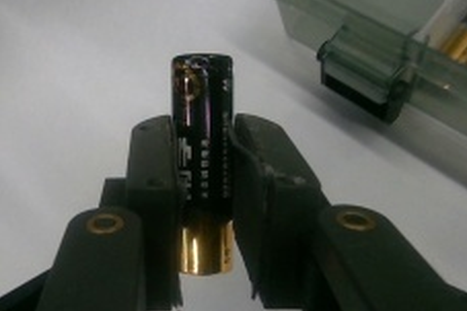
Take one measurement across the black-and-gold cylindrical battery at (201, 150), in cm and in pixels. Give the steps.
Actual size ~ 5.0 cm
Endpoints: (201, 54), (203, 272)
Size in pixels = sqrt((203 - 201)**2 + (272 - 54)**2) = 218 px
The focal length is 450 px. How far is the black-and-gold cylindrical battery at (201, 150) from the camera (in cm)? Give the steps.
Distance from the camera = focal length * actual size / size in pixels = 450 * 5.0 / 218 = 10.3 cm
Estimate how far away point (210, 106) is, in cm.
10.0
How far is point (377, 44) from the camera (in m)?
0.12
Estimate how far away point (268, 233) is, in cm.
7.8
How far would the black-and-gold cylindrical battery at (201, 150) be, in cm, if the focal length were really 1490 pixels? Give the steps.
Distance from the camera = focal length * actual size / size in pixels = 1490 * 5.0 / 218 = 34.2 cm
